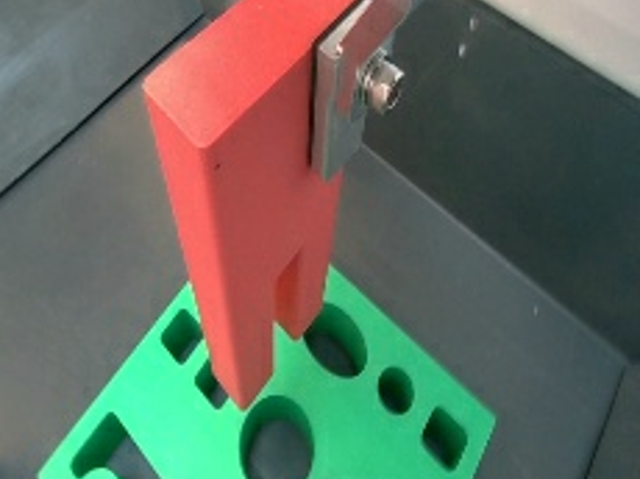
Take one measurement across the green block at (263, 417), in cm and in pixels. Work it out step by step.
True size ≈ 29.1 cm
Edges: (84, 417), (491, 417)
Apparent size = 491 − 84 = 407 px
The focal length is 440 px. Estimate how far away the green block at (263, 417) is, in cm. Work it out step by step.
Distance from the camera = focal length × true size / apparent size = 440 × 29.1 / 407 = 31.5 cm
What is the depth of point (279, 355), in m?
0.33
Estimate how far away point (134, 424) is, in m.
0.31
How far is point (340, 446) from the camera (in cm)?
30.0
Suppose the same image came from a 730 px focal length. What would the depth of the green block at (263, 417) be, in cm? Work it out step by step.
Distance from the camera = focal length × true size / apparent size = 730 × 29.1 / 407 = 52.2 cm
